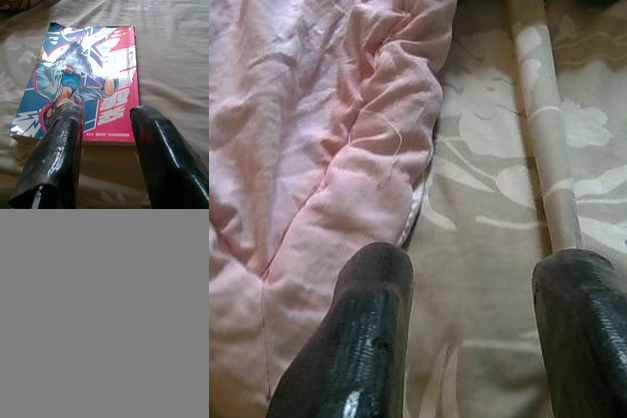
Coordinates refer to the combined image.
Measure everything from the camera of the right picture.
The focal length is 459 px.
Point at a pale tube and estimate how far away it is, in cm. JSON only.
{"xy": [541, 111], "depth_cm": 26.8}
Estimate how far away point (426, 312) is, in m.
0.224
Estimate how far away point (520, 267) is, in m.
0.232
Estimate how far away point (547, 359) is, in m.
0.097
